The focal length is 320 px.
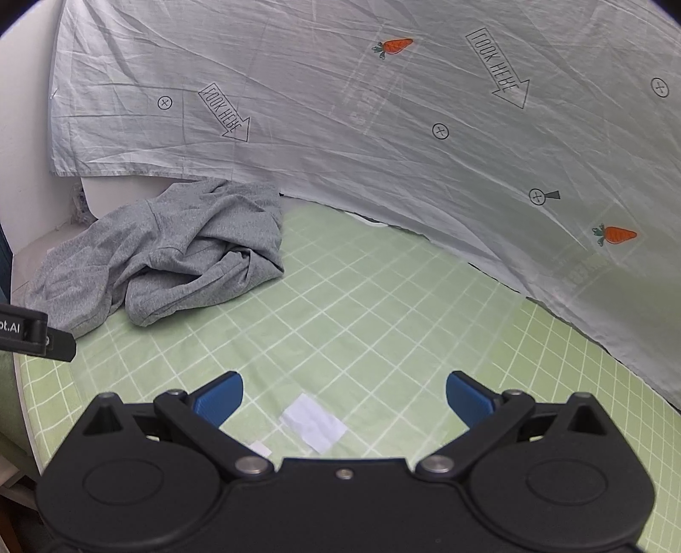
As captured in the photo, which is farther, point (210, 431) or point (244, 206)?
point (244, 206)

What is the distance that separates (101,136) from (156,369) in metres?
0.446

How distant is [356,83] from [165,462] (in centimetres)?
58.2

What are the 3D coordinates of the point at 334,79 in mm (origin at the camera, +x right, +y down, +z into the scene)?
(-24, -384, 469)

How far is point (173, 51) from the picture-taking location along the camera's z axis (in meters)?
0.382

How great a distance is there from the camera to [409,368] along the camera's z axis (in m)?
0.346

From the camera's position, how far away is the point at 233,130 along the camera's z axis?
524mm

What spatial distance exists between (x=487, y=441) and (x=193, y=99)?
2.140 feet

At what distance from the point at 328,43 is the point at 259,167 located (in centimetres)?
27.9

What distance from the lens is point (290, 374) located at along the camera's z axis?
12.58 inches

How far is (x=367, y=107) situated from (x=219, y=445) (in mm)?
560

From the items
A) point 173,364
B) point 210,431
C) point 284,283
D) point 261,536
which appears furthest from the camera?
point 284,283

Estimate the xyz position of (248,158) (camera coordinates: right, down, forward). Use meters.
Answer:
(-0.195, -0.269, 0.559)

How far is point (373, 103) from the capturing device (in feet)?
1.563

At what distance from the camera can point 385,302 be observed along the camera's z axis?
417 mm

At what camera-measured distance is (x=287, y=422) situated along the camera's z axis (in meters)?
0.280

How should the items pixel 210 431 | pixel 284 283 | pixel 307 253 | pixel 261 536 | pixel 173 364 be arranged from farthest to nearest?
pixel 307 253 → pixel 284 283 → pixel 173 364 → pixel 210 431 → pixel 261 536

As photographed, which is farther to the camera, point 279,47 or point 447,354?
point 279,47

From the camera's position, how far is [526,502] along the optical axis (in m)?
0.040

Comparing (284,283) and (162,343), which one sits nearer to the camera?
(162,343)

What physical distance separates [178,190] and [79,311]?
9.80 inches

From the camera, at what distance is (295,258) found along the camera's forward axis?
1.504 ft

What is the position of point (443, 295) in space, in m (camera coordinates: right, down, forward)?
(0.138, 0.000, 0.444)
